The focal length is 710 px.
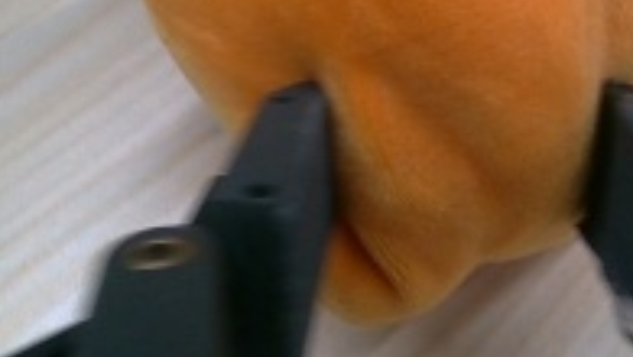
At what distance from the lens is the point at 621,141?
0.270 ft

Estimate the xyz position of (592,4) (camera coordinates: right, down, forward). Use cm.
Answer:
(3.3, -2.1, 8.1)

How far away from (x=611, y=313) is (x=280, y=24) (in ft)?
0.292

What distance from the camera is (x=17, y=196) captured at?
16.0cm

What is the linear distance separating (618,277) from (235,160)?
0.164 ft

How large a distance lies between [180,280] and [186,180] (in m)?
0.094

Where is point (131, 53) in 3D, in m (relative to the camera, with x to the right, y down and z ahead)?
(-0.046, -0.032, 0.181)

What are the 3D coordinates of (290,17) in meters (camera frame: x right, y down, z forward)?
(-0.003, -0.021, 0.091)

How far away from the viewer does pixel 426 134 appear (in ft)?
0.291

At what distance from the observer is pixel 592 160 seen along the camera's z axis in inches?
3.58

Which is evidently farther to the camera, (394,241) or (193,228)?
(394,241)

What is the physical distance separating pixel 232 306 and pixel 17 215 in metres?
0.096

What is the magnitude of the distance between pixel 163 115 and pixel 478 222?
9.7 cm

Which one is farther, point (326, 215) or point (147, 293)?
point (326, 215)

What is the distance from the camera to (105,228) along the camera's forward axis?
0.154 m

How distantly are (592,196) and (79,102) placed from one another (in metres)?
0.124

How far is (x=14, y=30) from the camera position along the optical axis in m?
0.187

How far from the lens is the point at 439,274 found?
0.098 metres

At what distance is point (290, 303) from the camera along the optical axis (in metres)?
0.078

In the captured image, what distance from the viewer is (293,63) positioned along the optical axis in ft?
0.314
